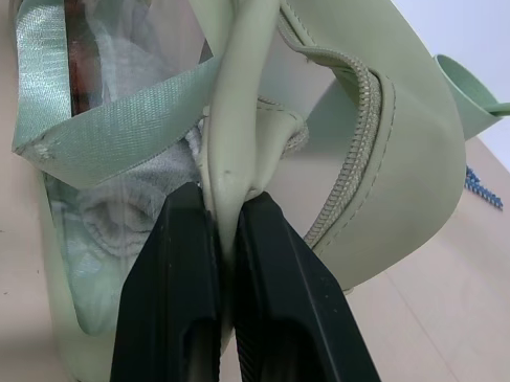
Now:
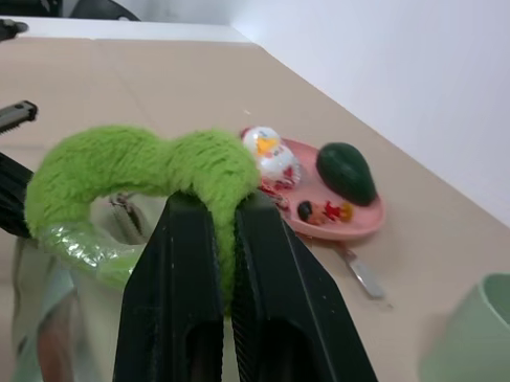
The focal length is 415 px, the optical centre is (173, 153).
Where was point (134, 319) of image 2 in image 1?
on the gripper
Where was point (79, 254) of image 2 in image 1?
moved
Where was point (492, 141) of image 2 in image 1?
[434, 2]
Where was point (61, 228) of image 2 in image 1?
moved
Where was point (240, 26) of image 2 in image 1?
out of view
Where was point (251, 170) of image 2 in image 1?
moved
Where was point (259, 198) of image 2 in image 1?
on the gripper
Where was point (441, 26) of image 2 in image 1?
out of view
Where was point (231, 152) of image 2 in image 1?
moved
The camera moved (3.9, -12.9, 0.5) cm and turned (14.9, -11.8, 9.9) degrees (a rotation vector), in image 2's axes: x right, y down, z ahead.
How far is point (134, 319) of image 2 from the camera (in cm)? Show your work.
Match in image 1: it moves with the camera, so can't triangulate
Depth by eye ≈ 6.2 cm
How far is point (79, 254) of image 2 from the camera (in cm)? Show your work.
Match in image 1: it moved, so can't triangulate
Depth by eye ≈ 10.8 cm
